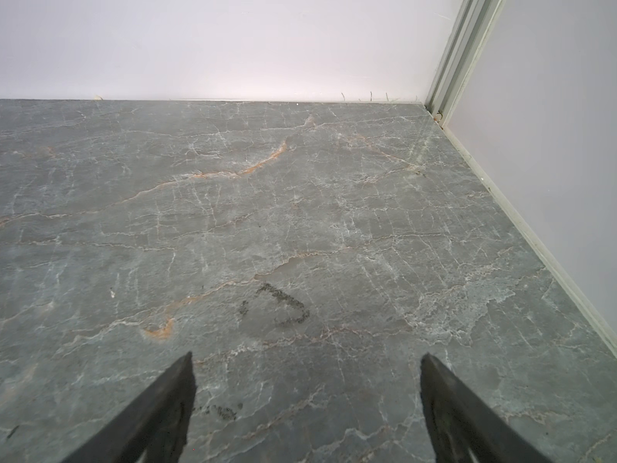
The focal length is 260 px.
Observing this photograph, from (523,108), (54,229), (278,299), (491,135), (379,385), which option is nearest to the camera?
(379,385)

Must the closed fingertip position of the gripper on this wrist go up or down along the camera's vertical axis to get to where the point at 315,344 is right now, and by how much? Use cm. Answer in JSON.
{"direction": "down", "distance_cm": 2.2}

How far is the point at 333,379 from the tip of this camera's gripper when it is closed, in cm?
7.9

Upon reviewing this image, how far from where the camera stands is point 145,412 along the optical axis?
0.244 feet

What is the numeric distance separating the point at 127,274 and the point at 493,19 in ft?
1.548

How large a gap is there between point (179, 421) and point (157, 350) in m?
0.090

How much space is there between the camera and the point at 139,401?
0.074 meters

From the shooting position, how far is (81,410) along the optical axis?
145 millimetres

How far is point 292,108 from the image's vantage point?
361 mm

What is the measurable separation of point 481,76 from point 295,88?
0.822 feet

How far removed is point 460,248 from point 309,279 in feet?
0.452

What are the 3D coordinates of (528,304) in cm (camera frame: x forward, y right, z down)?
(20.4, 17.0, 5.2)

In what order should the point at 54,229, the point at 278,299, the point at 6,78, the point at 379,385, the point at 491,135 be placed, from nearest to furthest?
the point at 379,385, the point at 278,299, the point at 54,229, the point at 491,135, the point at 6,78

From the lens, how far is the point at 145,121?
320 millimetres

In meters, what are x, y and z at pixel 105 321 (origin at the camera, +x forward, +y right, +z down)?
(0.174, -0.136, 0.056)

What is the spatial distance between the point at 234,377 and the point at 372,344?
0.296 feet

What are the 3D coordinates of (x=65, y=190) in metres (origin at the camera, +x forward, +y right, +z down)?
(0.242, -0.229, -0.037)

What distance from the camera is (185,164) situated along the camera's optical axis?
0.275m

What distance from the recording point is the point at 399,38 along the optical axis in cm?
36.7

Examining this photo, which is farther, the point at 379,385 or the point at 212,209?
the point at 212,209

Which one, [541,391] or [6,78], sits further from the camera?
[6,78]

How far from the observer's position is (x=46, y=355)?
0.160m

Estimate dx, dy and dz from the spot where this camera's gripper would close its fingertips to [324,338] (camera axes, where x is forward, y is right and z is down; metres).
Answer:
(0.081, 0.013, 0.020)

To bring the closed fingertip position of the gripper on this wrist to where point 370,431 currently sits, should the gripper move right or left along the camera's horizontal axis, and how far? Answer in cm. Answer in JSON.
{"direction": "right", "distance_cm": 3.6}

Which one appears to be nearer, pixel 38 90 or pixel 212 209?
pixel 212 209

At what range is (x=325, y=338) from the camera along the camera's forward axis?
17.7cm
